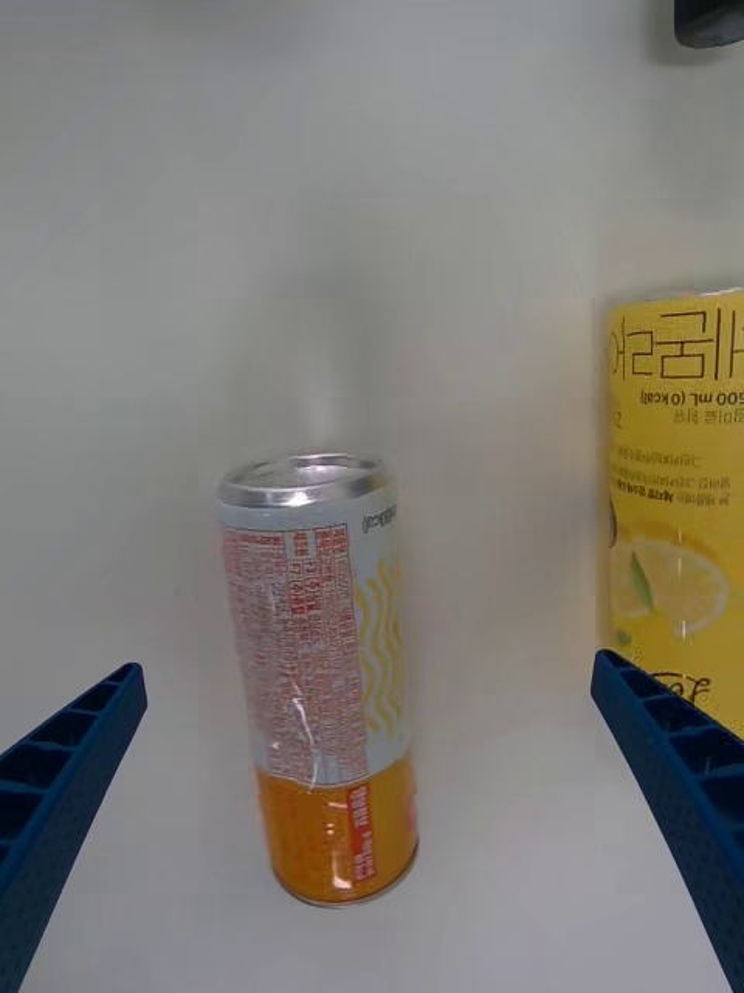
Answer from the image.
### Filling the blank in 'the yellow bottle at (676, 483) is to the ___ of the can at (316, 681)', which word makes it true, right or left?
Right.

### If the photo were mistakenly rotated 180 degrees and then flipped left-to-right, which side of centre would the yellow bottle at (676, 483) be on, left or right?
Right.

